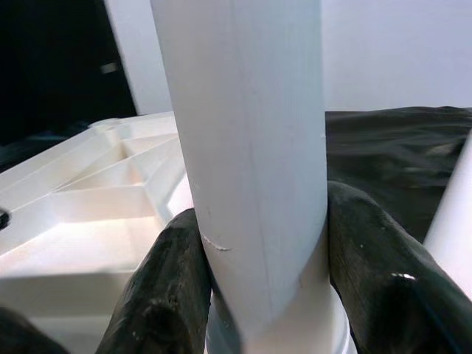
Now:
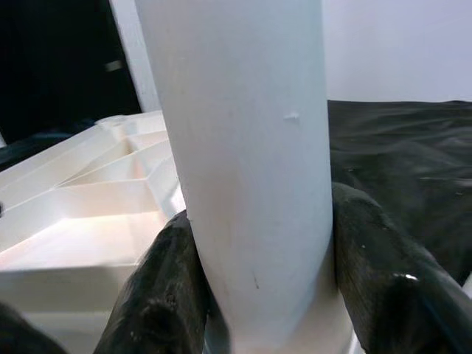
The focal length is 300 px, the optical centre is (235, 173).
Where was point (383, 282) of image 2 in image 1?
on the gripper
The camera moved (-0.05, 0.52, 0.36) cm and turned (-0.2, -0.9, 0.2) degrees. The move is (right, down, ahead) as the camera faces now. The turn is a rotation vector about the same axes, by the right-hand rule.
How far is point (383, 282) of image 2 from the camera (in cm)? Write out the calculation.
Match in image 1: it moves with the camera, so can't triangulate
Depth: about 5.6 cm
